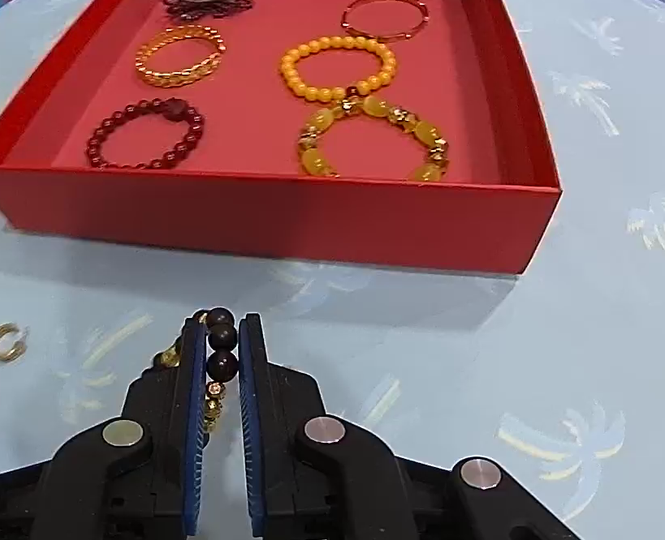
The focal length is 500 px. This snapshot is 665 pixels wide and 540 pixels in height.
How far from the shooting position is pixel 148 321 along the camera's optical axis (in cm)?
19.2

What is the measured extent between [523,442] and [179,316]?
0.140m

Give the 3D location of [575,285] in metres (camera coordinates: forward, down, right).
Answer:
(0.193, 0.009, 0.102)

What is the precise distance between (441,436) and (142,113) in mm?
224

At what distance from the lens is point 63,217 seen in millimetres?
197

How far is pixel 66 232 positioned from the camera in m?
0.209

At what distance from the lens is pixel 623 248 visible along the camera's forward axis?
7.92 inches

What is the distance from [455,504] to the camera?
0.073 meters

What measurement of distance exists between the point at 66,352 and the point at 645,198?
10.84 inches

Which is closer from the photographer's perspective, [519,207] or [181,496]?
[181,496]

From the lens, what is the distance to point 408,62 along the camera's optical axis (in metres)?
0.272

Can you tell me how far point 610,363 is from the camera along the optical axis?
17.5 cm

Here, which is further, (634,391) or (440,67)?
(440,67)

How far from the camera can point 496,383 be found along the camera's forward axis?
6.90 inches

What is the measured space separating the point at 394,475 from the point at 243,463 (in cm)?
10.3

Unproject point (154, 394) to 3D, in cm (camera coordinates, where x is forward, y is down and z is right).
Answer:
(9.0, 2.5, -3.3)

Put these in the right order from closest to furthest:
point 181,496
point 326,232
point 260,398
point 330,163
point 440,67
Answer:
point 181,496 < point 260,398 < point 326,232 < point 330,163 < point 440,67

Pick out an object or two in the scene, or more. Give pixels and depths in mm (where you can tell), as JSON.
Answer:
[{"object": "gold chain bracelet", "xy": [179, 57]}, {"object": "orange bead bracelet", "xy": [339, 66]}, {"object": "dark red bead bracelet", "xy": [147, 135]}, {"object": "thin red bangle", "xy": [383, 13]}, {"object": "red tray", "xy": [261, 217], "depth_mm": 180}, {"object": "yellow stone bracelet", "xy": [371, 141]}]
